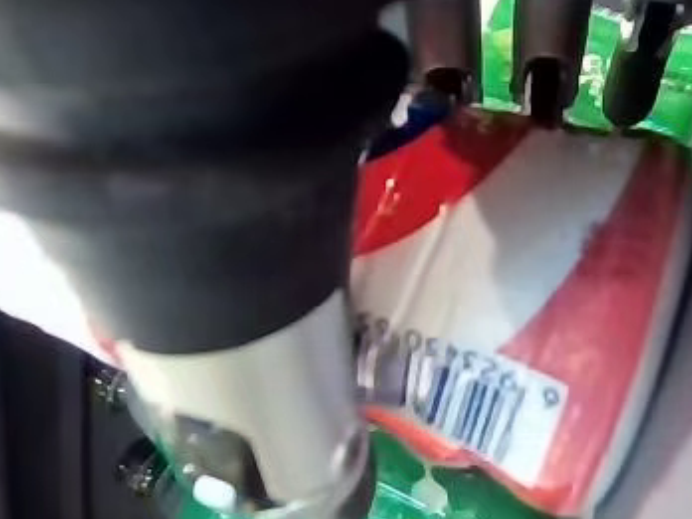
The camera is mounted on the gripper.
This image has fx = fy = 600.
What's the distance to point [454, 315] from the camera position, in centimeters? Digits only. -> 9.5
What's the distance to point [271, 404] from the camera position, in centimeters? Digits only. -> 8.1
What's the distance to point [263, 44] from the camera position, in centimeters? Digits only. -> 5.2
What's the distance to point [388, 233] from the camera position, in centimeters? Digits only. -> 10.1
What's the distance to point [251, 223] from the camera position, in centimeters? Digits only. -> 6.3
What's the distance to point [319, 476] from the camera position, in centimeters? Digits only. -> 9.0
